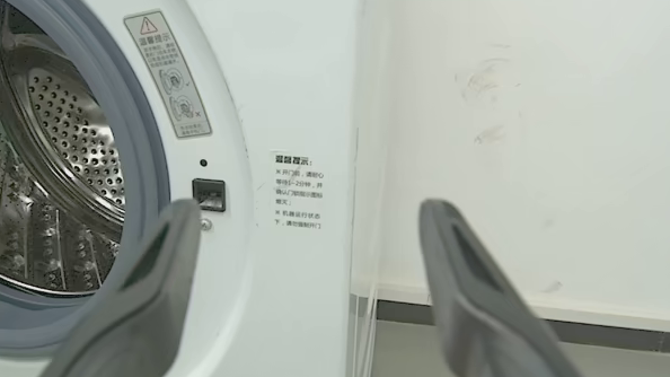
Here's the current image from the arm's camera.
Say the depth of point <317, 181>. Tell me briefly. It's roughly 334 millimetres from the lens.
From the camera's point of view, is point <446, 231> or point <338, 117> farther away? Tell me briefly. That's point <338, 117>.
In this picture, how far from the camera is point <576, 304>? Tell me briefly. Looks like 995 millimetres.
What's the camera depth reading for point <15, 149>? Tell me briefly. Approximately 789 millimetres.
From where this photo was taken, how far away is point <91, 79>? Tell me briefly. About 350 millimetres.
